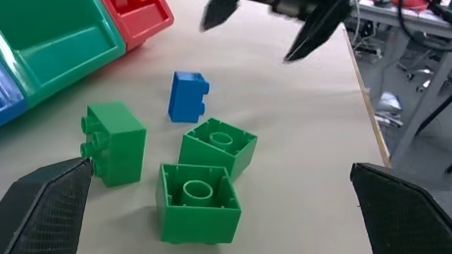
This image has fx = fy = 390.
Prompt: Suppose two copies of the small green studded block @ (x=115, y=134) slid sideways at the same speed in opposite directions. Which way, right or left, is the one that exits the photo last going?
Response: Right.

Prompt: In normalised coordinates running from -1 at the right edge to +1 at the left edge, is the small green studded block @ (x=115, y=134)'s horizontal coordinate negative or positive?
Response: Positive.

